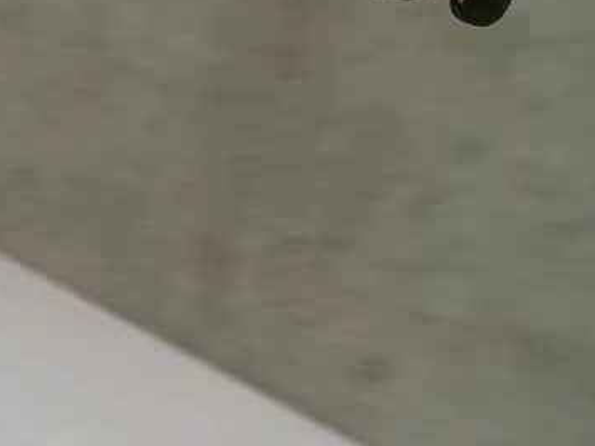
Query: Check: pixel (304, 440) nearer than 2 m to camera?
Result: yes
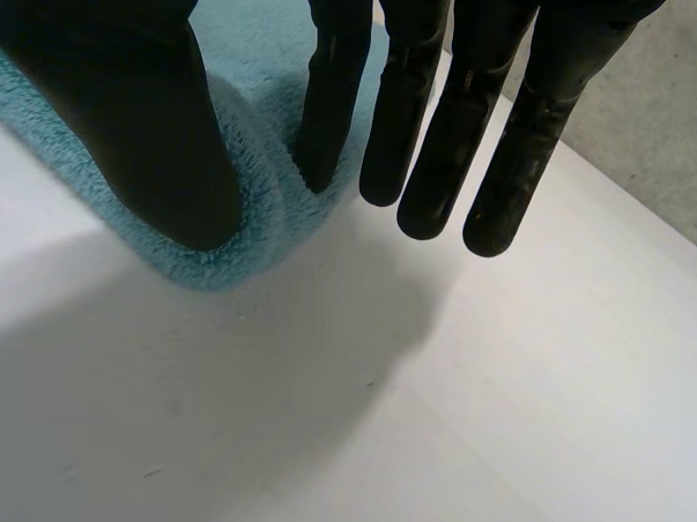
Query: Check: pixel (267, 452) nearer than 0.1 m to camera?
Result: no
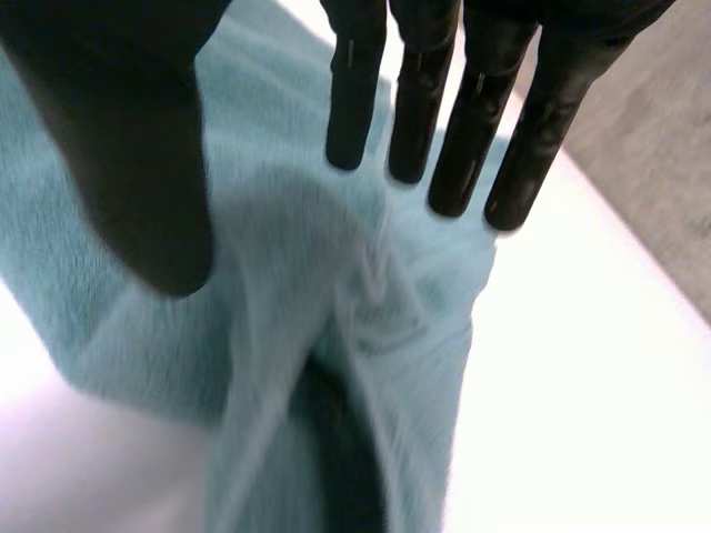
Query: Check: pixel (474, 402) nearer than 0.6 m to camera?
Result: yes
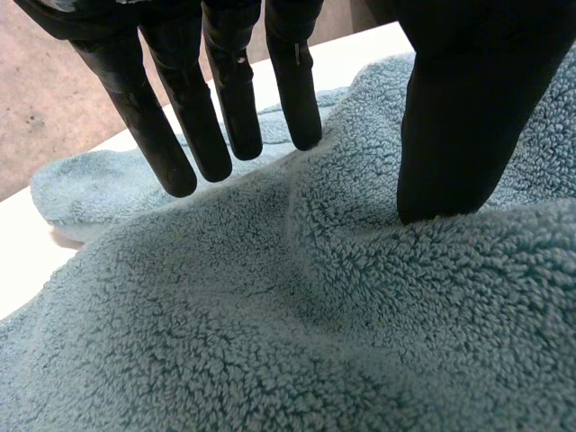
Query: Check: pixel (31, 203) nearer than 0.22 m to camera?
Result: no
